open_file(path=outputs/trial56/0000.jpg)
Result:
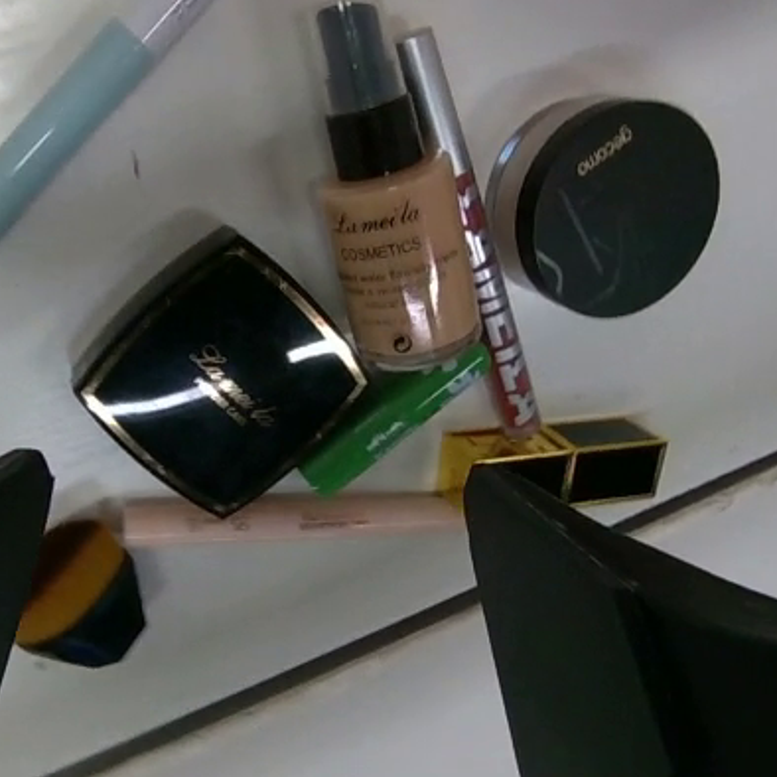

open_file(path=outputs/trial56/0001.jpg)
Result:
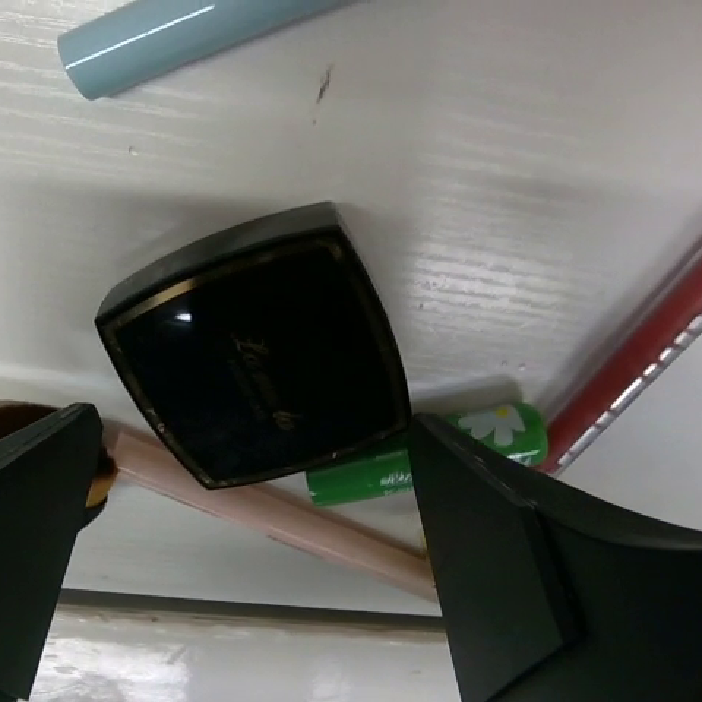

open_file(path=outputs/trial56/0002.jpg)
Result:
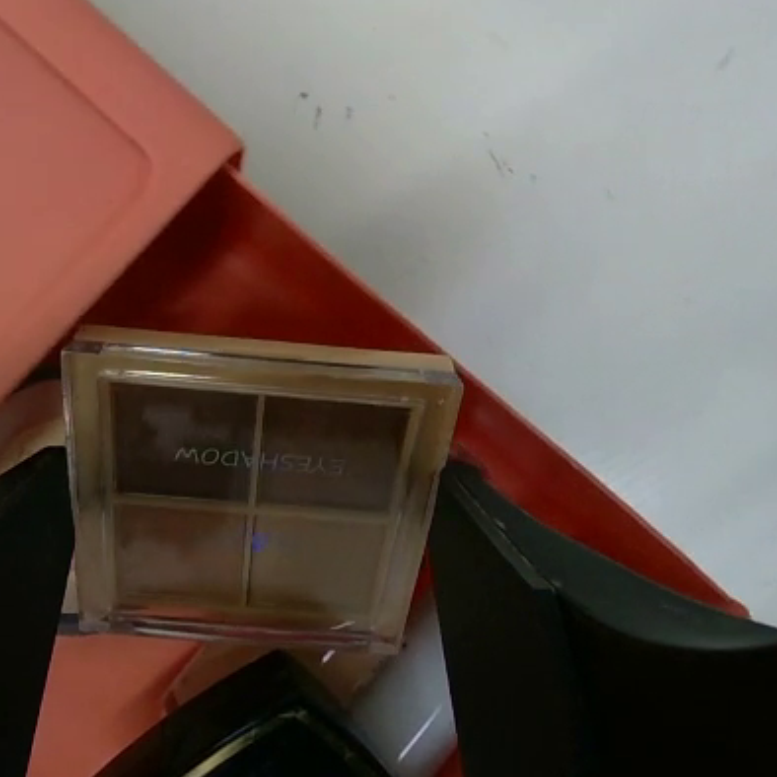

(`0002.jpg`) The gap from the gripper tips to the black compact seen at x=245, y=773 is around 6.2 centimetres.
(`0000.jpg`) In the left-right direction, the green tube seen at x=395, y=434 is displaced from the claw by 3.9 centimetres to the right.
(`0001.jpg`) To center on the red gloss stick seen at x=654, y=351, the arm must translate right.
